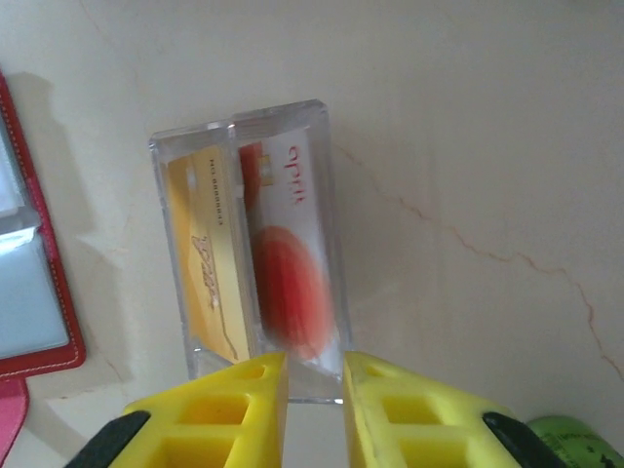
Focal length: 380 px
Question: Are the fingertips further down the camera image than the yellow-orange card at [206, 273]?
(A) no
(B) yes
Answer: (B)

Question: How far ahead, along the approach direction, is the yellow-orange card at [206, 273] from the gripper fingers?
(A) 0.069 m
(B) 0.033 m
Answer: (A)

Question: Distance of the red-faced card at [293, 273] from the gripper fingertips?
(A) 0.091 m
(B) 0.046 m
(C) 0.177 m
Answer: (B)

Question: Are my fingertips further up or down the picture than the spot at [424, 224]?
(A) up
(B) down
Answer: (B)

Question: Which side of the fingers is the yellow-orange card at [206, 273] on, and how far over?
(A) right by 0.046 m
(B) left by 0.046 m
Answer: (B)

